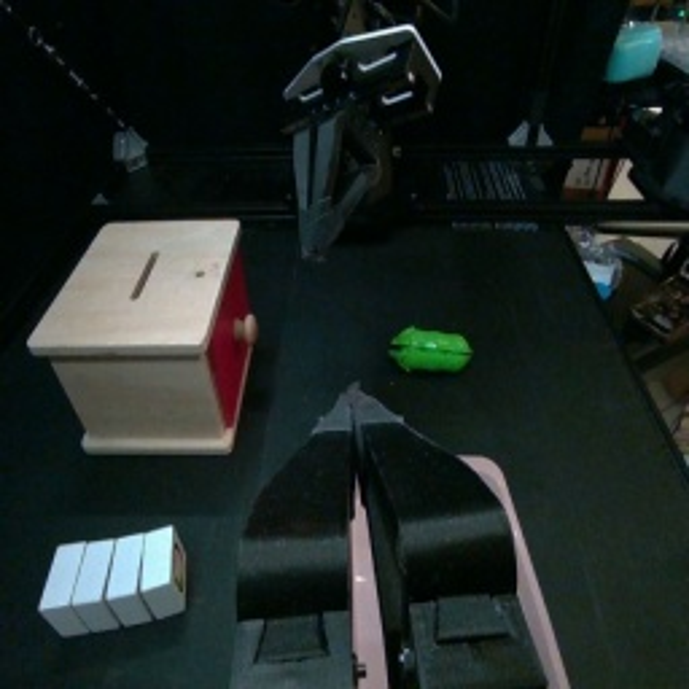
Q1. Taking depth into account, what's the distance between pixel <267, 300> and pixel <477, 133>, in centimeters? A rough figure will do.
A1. About 52 centimeters.

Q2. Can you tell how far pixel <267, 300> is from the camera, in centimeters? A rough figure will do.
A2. About 57 centimeters.

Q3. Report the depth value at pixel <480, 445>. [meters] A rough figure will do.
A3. About 0.42 meters.

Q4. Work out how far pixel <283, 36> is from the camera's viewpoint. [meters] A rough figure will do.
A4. About 0.74 meters.

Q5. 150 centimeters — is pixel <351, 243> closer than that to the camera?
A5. Yes.

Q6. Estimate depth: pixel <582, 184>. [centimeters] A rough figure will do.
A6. About 87 centimeters.

